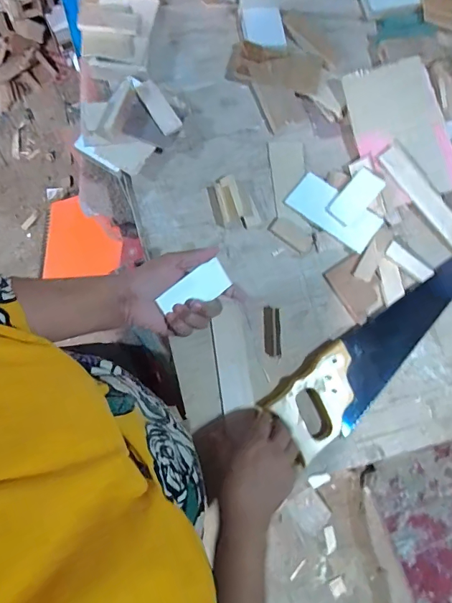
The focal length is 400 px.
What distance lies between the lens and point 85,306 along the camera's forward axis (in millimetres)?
413

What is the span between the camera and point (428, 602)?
1.02 metres

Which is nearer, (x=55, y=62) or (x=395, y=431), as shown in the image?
(x=395, y=431)

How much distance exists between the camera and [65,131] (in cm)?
132.8

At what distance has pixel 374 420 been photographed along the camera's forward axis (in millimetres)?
560

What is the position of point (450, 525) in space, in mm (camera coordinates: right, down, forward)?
(600, 596, 1074)

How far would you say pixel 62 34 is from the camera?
4.469 ft

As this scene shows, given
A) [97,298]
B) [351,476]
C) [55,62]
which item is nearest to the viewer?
[97,298]

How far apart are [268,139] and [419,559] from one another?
1.10 meters

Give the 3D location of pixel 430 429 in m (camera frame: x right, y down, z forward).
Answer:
(0.282, 0.177, 0.556)

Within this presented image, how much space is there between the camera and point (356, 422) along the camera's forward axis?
560 millimetres

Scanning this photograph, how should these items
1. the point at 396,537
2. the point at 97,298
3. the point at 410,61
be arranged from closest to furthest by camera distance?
1. the point at 97,298
2. the point at 410,61
3. the point at 396,537

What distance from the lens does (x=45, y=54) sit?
133.0 centimetres

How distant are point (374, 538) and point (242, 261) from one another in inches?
36.61

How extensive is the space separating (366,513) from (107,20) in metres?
1.24

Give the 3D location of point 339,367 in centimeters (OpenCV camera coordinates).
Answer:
(15.5, 9.0, 54.9)

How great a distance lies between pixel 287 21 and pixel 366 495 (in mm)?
1103

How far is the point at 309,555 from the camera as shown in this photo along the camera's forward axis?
44.45 inches

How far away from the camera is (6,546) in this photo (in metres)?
0.18

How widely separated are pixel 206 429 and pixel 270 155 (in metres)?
0.42

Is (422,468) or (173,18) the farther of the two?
(422,468)

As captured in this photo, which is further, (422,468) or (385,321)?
(422,468)

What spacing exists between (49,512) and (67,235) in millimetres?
1151
